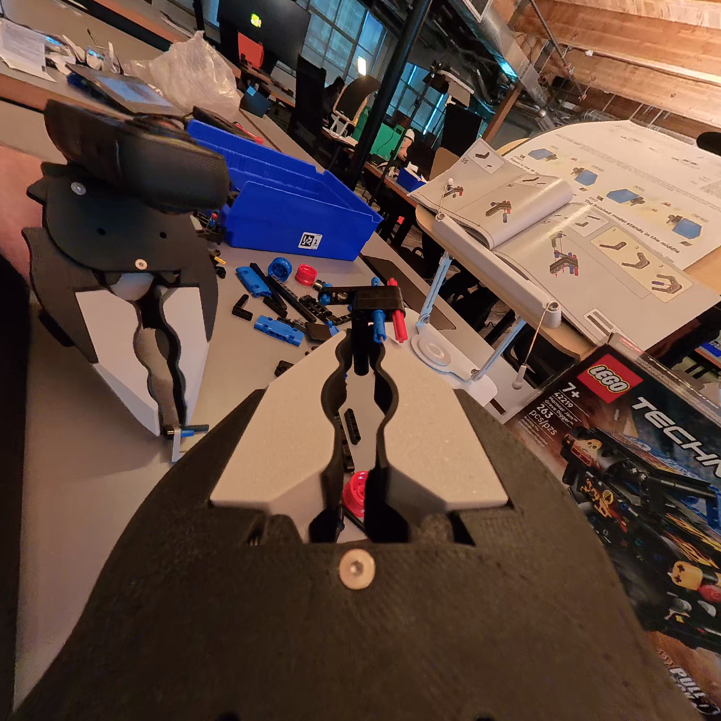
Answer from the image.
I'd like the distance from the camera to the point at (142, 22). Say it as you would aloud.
One hundred nineteen centimetres.

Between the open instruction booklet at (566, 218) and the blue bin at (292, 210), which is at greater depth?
The blue bin.

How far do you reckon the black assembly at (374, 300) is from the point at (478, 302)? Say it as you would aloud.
Two hundred thirty centimetres.

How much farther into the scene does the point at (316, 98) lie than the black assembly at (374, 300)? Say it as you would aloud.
Two hundred four centimetres.

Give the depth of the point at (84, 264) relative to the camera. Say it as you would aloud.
Sixteen centimetres.

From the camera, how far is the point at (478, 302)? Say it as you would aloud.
Two hundred twenty-two centimetres.

